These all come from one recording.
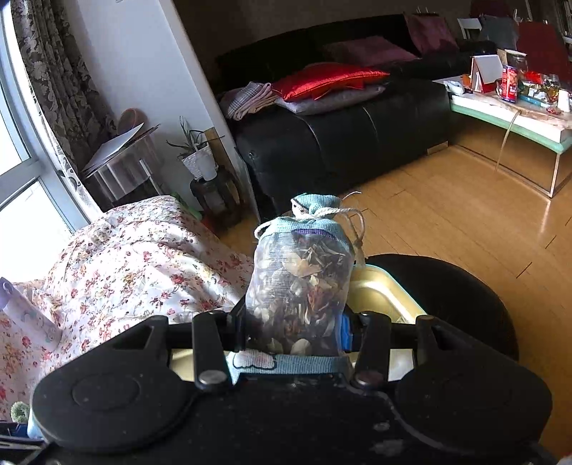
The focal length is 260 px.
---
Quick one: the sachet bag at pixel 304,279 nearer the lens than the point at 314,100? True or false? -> True
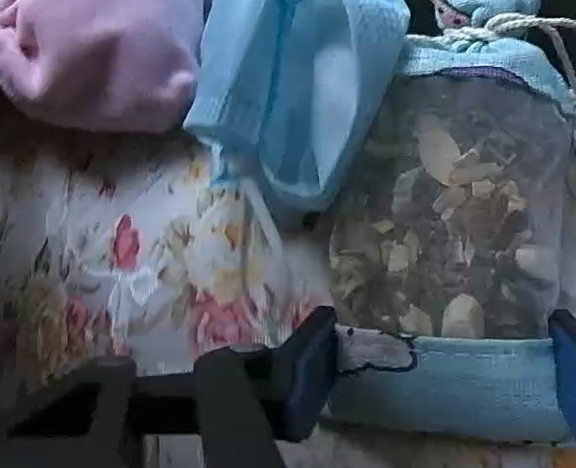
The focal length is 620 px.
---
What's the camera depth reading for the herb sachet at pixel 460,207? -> Approx. 12.6 cm
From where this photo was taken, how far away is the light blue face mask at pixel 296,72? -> Approx. 15.6 cm
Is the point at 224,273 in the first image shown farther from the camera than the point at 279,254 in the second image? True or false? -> True
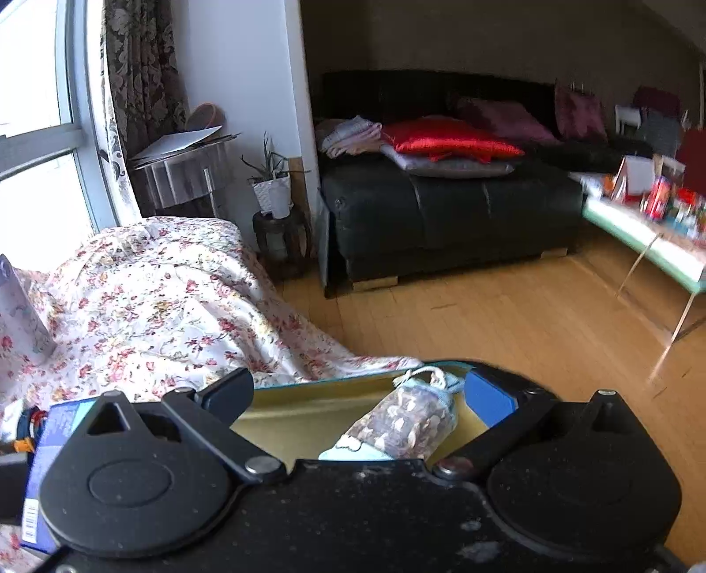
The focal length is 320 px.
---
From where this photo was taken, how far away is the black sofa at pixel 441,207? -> Approx. 96.0 cm
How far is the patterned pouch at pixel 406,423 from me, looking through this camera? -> Approx. 22.5 cm
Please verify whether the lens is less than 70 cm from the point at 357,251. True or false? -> False
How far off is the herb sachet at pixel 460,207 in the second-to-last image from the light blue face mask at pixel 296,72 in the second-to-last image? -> Approx. 5.7 cm
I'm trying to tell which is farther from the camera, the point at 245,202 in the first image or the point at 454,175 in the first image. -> The point at 245,202 in the first image
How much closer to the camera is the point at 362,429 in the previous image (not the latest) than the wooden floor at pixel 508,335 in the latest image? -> 71.1 cm
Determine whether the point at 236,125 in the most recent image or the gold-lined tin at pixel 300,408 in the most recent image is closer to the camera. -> The gold-lined tin at pixel 300,408 in the most recent image
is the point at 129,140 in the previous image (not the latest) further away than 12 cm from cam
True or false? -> True
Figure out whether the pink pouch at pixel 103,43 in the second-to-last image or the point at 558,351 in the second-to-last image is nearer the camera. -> The point at 558,351 in the second-to-last image
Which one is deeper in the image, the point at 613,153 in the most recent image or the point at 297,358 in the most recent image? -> The point at 613,153 in the most recent image
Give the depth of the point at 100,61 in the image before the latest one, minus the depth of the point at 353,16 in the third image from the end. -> -163.6 cm
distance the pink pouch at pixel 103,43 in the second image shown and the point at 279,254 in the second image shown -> Approx. 8.6 cm
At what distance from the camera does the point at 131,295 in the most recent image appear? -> Approx. 45.0 cm
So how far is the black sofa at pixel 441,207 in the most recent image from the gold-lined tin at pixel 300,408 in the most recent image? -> Approx. 82.6 cm
